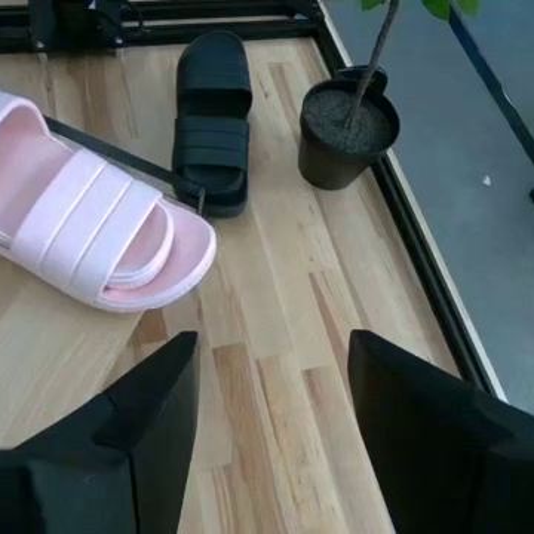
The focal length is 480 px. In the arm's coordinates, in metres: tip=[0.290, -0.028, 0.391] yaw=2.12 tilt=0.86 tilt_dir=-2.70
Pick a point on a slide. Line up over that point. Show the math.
Slide: pixel (33, 177)
Spot straight below the gripper: (194, 485)
Offset right in the picture ≈ -0.137 m
Offset up in the picture ≈ 0.190 m
Picture right, in the arm's axes = (cos(yaw), sin(yaw)) = (cos(2.12), sin(2.12)) = (-0.522, 0.853)
Picture up, in the arm's axes = (-sin(yaw), cos(yaw)) = (-0.853, -0.522)
Move = offset right × picture right + offset up × picture up = -0.137 × (-0.522, 0.853) + 0.190 × (-0.853, -0.522) = (-0.091, -0.216) m
New position = tip + move = (0.290, -0.028) + (-0.091, -0.216) = (0.199, -0.244) m
Length of the move = √((-0.091)² + (-0.216)²) = 0.234 m
Lined up before moving (within 0.02 m)? 0.234 ≥ 0.02, so no
